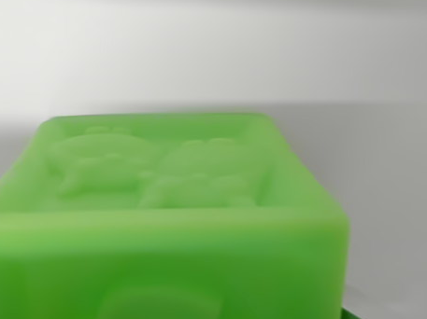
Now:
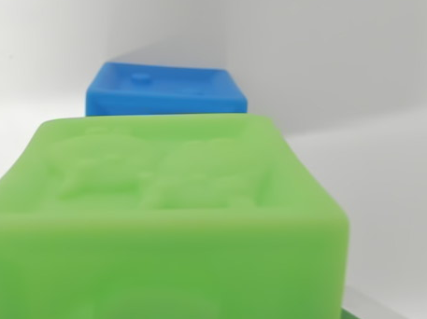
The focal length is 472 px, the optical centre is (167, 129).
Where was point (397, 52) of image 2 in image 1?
out of view
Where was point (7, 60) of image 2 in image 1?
out of view
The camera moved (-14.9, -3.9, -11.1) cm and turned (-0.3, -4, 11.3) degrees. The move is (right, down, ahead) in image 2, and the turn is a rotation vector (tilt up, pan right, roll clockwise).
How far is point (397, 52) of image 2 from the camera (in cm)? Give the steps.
Same point in image 1: out of view, so can't triangulate
Depth: about 19.9 cm
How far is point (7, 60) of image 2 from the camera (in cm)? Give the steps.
Same point in image 1: out of view, so can't triangulate
Depth: about 20.3 cm
